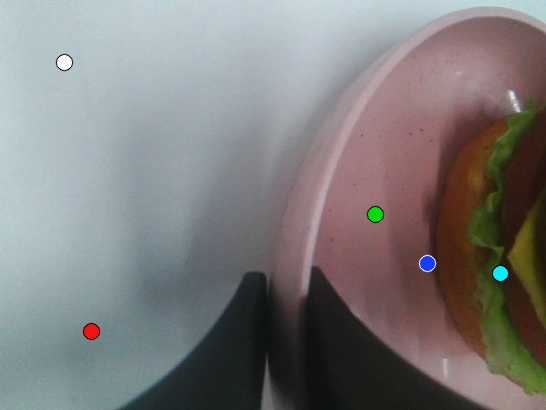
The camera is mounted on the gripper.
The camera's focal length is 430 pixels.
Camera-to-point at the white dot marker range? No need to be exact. It's 123 mm away.
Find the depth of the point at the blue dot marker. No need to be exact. Somewhere near 168 mm.
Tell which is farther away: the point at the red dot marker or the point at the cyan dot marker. The point at the cyan dot marker lies farther out.
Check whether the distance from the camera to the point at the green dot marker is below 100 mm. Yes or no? No.
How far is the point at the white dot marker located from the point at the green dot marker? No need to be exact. It comes to 112 mm.
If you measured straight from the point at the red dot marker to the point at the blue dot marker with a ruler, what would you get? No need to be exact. ~121 mm
